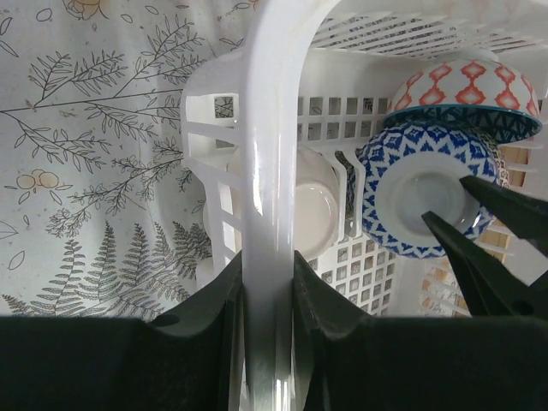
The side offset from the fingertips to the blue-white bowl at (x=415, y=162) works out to 4.0 in right.
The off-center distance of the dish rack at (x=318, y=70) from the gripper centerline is 1.4 in right.
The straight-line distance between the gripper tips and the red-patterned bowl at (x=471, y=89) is 7.1 in.
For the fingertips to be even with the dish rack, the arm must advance 6.3 in.
